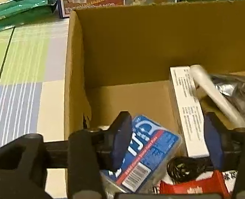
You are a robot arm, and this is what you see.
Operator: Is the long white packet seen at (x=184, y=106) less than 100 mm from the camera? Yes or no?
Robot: No.
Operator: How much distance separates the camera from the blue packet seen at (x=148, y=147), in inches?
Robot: 10.4 in.
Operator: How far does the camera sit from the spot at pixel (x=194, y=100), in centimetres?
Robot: It's about 31.8 cm away.
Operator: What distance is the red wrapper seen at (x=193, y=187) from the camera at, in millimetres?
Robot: Looks like 234 mm.
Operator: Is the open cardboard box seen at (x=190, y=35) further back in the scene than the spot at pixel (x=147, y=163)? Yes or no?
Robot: Yes.
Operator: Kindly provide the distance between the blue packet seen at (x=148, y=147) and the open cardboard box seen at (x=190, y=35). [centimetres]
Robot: About 15.0 cm.
